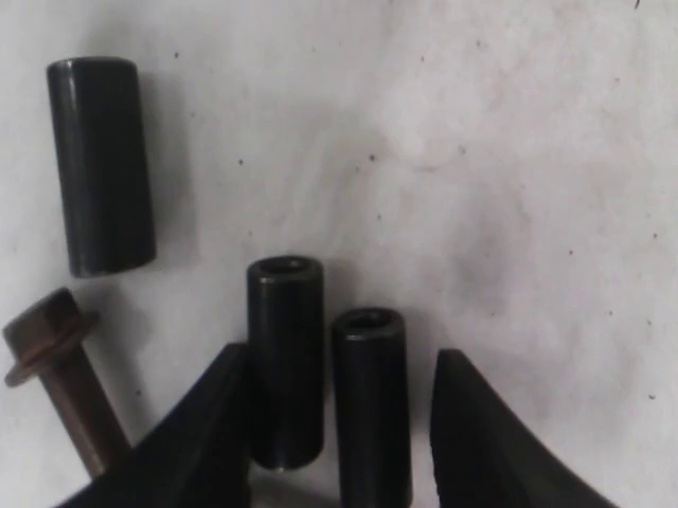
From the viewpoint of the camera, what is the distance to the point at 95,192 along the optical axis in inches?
3.78

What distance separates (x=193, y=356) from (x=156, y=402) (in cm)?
1.3

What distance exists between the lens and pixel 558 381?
12.7 cm

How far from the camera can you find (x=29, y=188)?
0.358 ft

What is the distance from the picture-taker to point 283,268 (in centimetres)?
10.8

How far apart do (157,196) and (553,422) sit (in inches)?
4.19

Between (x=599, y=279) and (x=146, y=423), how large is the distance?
0.108 metres

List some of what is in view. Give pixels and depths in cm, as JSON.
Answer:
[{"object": "loose bolt", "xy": [53, 370], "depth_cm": 10.1}]

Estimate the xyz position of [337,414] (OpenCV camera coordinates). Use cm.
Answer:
(0.0, 3.7, 10.8)

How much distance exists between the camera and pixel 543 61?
113 millimetres

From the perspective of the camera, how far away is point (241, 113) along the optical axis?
109mm

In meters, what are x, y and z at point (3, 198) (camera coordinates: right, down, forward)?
(-0.069, -0.007, 0.109)

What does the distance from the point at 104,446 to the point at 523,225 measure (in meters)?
0.098

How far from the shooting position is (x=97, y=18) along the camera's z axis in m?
0.104

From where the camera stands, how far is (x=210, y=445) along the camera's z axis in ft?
0.280
